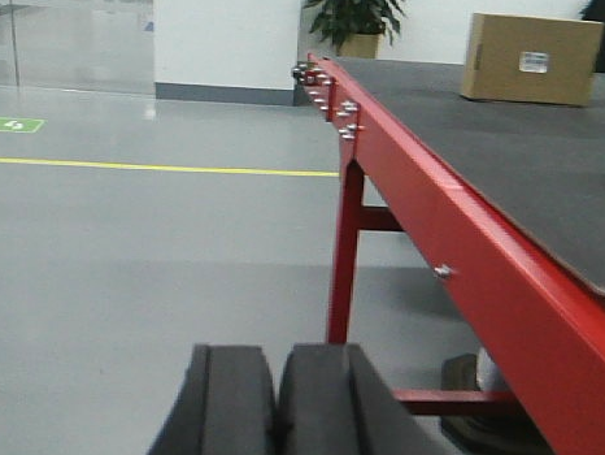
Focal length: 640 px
[INFO] d(the spot at pixel 451,112, the package at pixel 530,56): 0.23 m
[INFO] d(the red-framed table at pixel 471,239, the spot at pixel 153,320): 1.34 m
[INFO] d(the spot at pixel 31,126, the spot at pixel 252,267): 1.93 m
[INFO] d(the spot at pixel 29,143, the spot at pixel 586,96): 2.72 m
[INFO] measured depth of the red-framed table at pixel 471,239: 0.65 m
[INFO] more distant: the spot at pixel 31,126 or the package at pixel 530,56: the spot at pixel 31,126
[INFO] which farther the spot at pixel 153,320 vs the spot at pixel 586,96: the spot at pixel 153,320
[INFO] the spot at pixel 29,143 or the spot at pixel 252,267 farther away: the spot at pixel 29,143
